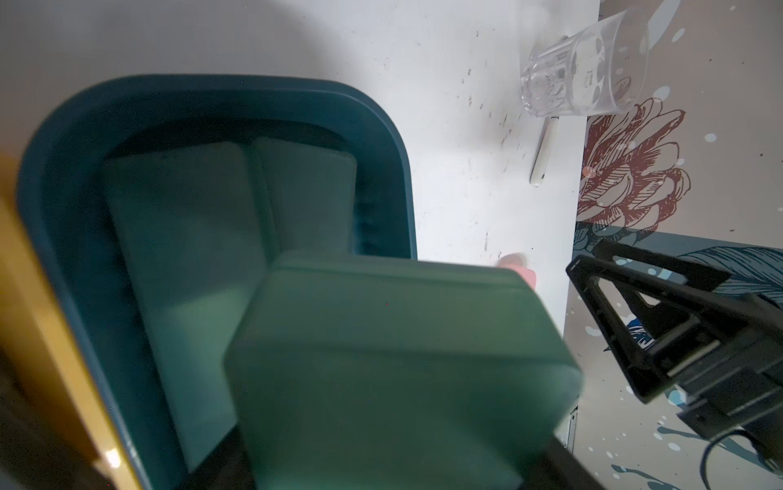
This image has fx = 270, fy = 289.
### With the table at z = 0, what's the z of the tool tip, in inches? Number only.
5.4

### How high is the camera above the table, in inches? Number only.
8.1

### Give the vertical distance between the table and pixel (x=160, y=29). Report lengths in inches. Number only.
0.0

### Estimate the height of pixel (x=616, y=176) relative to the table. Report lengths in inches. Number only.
0.6

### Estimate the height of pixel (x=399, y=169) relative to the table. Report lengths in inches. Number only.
2.6

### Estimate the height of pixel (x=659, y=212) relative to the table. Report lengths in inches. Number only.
3.0

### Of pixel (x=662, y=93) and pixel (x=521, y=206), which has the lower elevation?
pixel (x=521, y=206)

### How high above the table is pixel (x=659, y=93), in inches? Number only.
2.1

